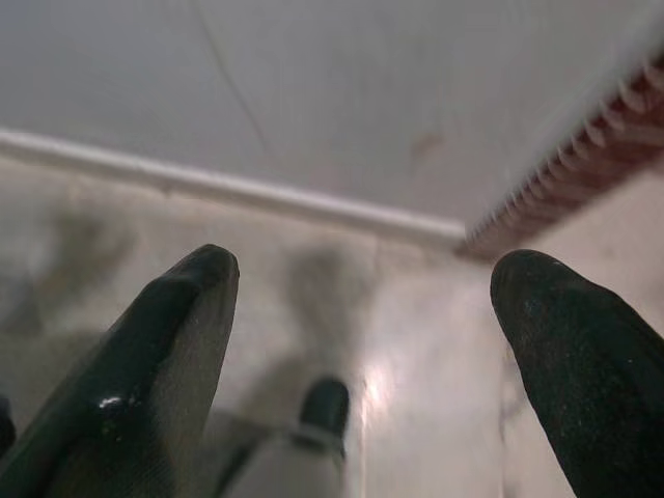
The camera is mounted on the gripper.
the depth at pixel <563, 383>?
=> 74 mm.
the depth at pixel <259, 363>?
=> 644 mm.
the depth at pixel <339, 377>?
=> 633 mm.
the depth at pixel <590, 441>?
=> 67 mm.
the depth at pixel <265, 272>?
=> 672 mm.
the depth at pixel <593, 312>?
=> 69 mm.
